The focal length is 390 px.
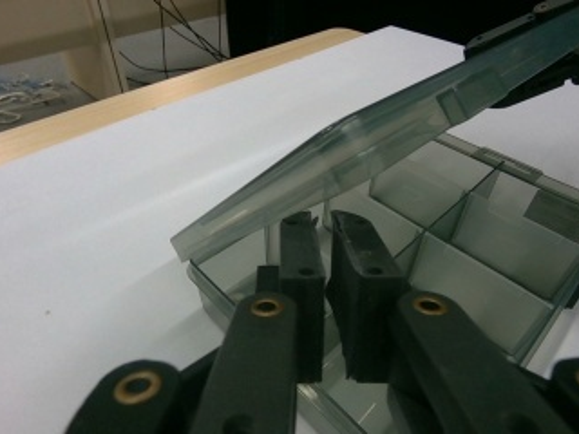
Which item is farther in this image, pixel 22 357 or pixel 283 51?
pixel 283 51

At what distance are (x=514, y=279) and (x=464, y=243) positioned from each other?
34 mm

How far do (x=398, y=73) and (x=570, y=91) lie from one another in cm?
18.9

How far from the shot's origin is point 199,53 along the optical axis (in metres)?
2.093

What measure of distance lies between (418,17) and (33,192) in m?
1.104

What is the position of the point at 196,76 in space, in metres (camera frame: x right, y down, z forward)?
(-0.115, -0.173, 0.486)

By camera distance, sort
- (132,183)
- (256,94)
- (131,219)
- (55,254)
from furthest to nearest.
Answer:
(256,94) → (132,183) → (131,219) → (55,254)

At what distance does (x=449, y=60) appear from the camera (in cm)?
48.8

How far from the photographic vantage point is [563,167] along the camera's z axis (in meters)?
0.319

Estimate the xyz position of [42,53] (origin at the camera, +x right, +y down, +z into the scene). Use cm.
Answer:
(-87.5, -58.0, 138.6)

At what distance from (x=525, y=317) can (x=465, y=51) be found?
0.157 m

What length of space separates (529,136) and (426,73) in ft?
0.495

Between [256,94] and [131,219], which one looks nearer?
[131,219]

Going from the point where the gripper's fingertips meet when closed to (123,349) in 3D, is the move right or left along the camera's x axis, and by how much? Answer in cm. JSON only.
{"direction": "left", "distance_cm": 9.0}

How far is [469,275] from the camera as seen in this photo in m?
0.188

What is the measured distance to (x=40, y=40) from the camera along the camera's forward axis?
1.360 metres

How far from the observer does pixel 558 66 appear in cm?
20.3

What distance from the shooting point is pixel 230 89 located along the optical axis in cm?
41.1

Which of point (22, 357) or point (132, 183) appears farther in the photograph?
point (132, 183)

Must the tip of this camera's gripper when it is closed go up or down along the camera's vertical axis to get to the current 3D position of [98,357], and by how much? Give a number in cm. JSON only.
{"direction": "down", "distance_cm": 5.9}

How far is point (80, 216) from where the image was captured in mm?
260

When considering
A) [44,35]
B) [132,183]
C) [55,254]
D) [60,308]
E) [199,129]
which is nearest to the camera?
[60,308]

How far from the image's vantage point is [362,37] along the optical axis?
1.798ft

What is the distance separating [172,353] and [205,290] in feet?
0.133

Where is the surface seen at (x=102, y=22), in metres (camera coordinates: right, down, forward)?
(-0.696, -0.723, 1.453)

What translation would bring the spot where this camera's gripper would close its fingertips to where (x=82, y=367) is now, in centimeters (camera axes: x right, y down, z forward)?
(-10.6, 6.3, 6.8)

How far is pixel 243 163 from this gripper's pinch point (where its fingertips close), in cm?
20.8
